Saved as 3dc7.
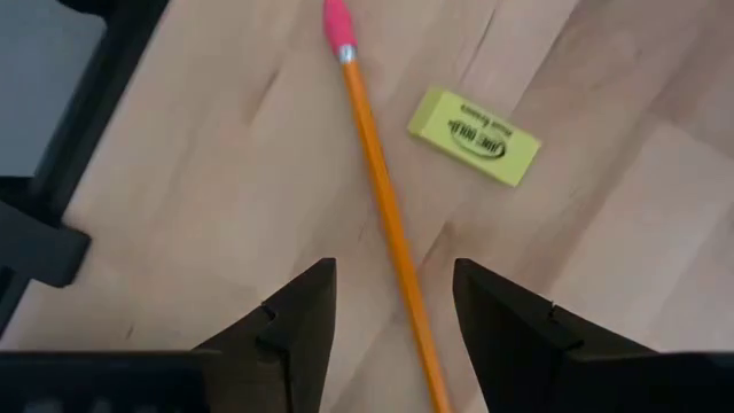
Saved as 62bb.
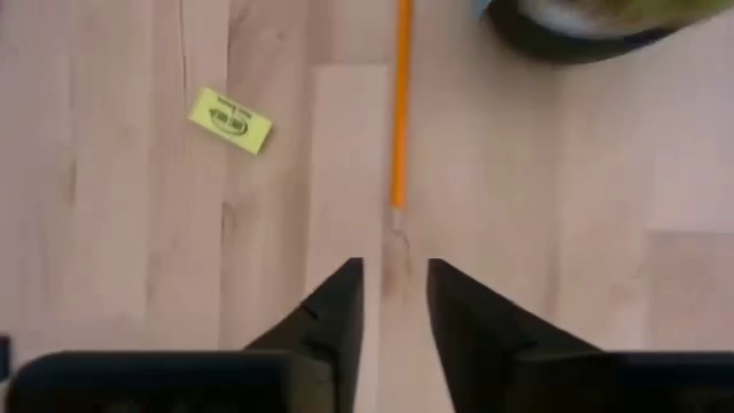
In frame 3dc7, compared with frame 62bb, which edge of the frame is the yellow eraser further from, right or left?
left
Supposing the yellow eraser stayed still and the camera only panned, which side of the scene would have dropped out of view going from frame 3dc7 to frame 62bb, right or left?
left
